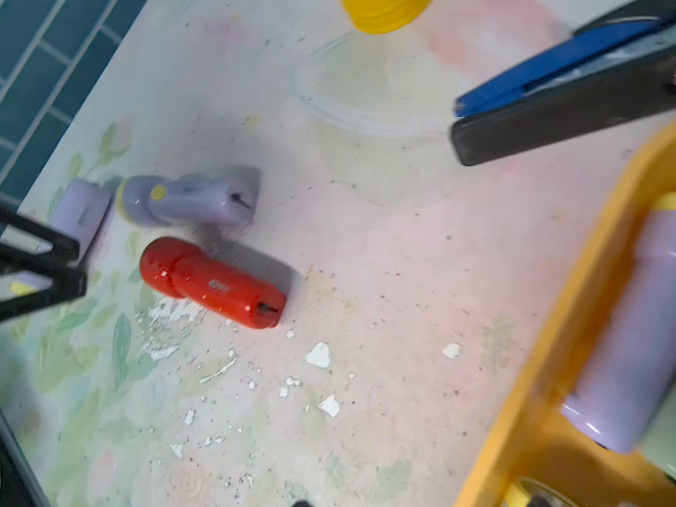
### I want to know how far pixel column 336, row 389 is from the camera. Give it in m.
About 0.288 meters

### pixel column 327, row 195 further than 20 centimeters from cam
Yes

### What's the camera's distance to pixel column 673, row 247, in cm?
About 16.9 centimeters

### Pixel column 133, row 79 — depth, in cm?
About 55.5 centimeters

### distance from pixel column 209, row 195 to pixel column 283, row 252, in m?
About 0.074 meters

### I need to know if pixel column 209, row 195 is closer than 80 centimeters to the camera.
Yes

